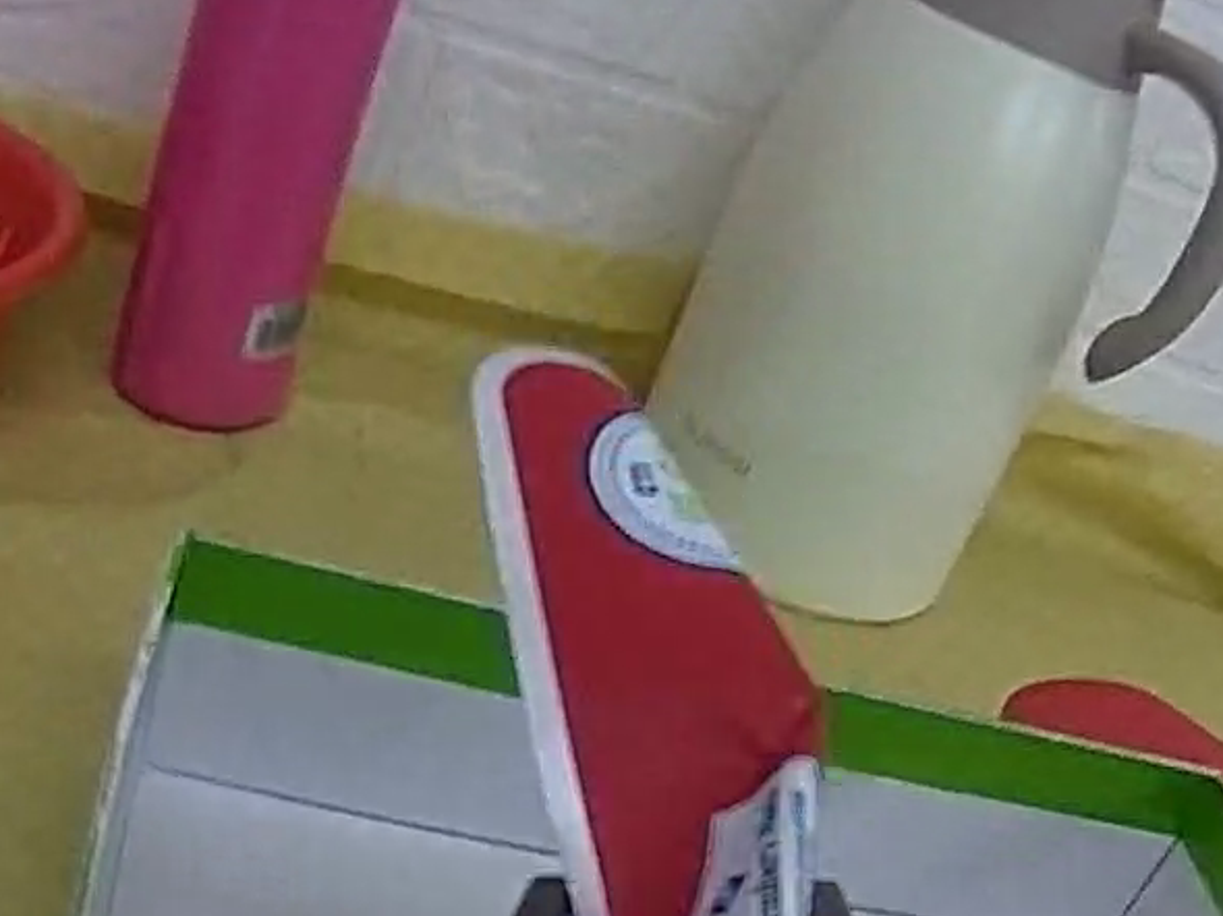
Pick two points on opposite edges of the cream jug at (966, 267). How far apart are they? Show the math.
True size ≈ 14.8 cm
Edges: (756, 141), (1131, 366)
Size in pixels = √((1131 − 756)² + (366 − 141)²) = 437 px
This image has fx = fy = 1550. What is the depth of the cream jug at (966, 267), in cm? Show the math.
Distance from the camera = focal length × true size ÷ size in pixels = 1550 × 14.8 ÷ 437 = 52.5 cm
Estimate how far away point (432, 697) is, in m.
0.352
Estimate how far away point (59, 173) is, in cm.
47.0
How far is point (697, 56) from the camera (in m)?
0.561
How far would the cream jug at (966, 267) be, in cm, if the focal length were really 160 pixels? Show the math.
Distance from the camera = focal length × true size ÷ size in pixels = 160 × 14.8 ÷ 437 = 5.4 cm
